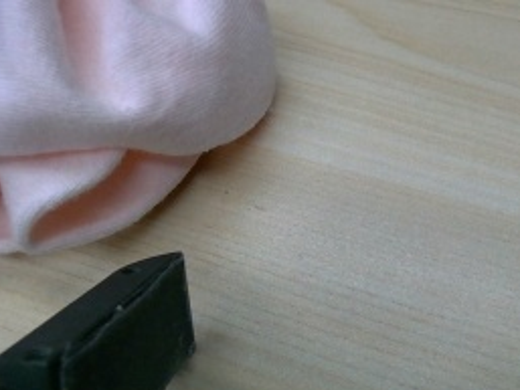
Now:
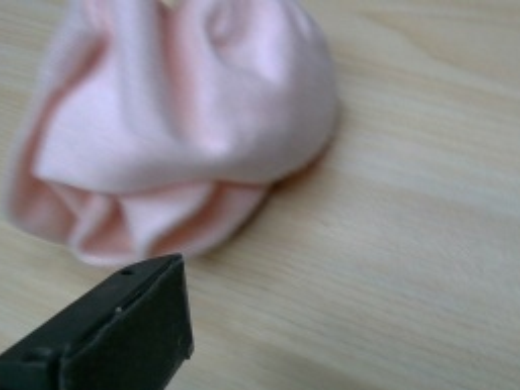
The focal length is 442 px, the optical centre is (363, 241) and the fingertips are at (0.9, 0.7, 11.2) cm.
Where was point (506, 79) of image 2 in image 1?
[457, 63]
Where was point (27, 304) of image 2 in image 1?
out of view
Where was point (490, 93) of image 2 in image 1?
[440, 76]
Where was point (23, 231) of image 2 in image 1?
out of view
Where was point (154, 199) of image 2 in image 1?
[42, 166]
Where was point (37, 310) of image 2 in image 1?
out of view
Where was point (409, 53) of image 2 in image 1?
[356, 32]
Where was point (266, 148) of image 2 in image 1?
[189, 112]
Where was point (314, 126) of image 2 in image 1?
[249, 94]
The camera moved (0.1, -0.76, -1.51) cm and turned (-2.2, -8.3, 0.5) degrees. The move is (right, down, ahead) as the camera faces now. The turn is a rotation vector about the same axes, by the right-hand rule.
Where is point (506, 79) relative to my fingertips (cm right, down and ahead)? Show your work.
Match in image 1: (457, 63)
Lens distortion: small
With the camera's turn undone = (457, 63) rotated by (2.2, 8.3, -0.5) degrees = (527, 34)
Disparity in y = 34 - 79 = -45 px
Pixels from centre = 34 - 241 = -207 px
Depth = (focal length * move down - pixels from centre * move ahead) / disparity = (442 * (-0.76) - (-207) * (-1.51)) / (-45) = (-335.92 - 312.57) / (-45) = -648.49 / (-45) = 14.4 cm
Right of the camera = (x - centre x) * depth / focal length = (506 - 363) * 14.4 / 442 = 4.7 cm
Down from the camera = (y - centre y) * depth / focal length = (79 - 241) * 14.4 / 442 = -5.3 cm
Offset = (right, down, depth) - fingertips = (4.7, -5.3, 14.4) - (0.9, 0.7, 11.2) = (3.8, -6.0, 3.2) cm
Would closing now pinch that exact spot? no
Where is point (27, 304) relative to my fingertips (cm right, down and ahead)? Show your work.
Match in image 1: out of view, so can't triangulate
Depth by eye: about 12.9 cm
Right of the camera = (x - centre x) * depth / focal length = (27 - 363) * 12.9 / 442 = -9.8 cm
Down from the camera = (y - centre y) * depth / focal length = (304 - 241) * 12.9 / 442 = 1.8 cm
Offset = (right, down, depth) - fingertips = (-9.8, 1.8, 12.9) - (0.9, 0.7, 11.2) = (-10.7, 1.1, 1.7) cm
Would closing now pinch that exact spot? no
